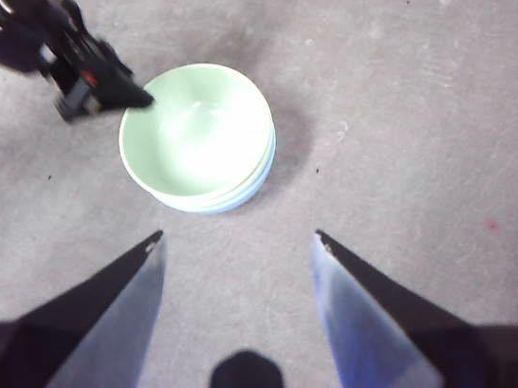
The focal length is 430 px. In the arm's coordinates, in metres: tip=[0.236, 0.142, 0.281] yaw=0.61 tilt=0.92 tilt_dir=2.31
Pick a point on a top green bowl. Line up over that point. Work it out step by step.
Top green bowl: pixel (191, 146)
Where the gripper would land: (288, 351)
Offset right in the picture ≈ -0.089 m
Offset up in the picture ≈ 0.192 m
Picture right, in the arm's axes = (cos(yaw), sin(yaw)) = (cos(0.61), sin(0.61)) = (0.820, 0.573)
Picture up, in the arm's axes = (-sin(yaw), cos(yaw)) = (-0.573, 0.820)
Move = offset right × picture right + offset up × picture up = -0.089 × (0.820, 0.573) + 0.192 × (-0.573, 0.820) = (-0.183, 0.106) m
New position = tip + move = (0.236, 0.142) + (-0.183, 0.106) = (0.053, 0.248) m
Distance to move = √((-0.183)² + 0.106²) = 0.211 m
Already lined up (within 0.02 m)? 0.211 ≥ 0.02, so no
